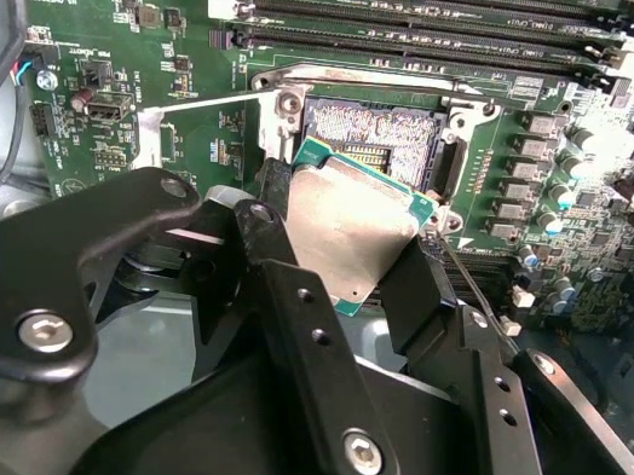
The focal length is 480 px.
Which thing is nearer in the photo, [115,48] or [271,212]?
[271,212]

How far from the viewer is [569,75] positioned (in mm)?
192

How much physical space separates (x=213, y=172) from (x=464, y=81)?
0.113 meters

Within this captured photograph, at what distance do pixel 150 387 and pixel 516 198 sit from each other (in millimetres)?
184

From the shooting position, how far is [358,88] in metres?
0.195

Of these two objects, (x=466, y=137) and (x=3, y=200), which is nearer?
(x=466, y=137)

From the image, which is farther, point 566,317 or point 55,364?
point 566,317

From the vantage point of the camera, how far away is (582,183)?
0.219 metres

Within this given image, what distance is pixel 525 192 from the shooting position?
0.705ft

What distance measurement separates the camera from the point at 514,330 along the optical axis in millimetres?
244

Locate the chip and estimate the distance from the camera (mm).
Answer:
(357,219), 139 mm

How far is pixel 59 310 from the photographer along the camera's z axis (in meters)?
0.068

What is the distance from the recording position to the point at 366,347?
0.243 m

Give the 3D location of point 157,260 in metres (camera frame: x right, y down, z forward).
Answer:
(-0.036, 0.005, 0.109)

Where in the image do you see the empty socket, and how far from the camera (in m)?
(381, 135), 0.205 m

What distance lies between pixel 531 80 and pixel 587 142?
0.038 meters

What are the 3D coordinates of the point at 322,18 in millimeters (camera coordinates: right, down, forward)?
(2, -81, 179)

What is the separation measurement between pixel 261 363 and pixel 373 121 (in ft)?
0.474

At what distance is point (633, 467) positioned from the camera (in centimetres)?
8.9

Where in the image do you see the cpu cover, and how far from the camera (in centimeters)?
(148,142), 20.8 centimeters
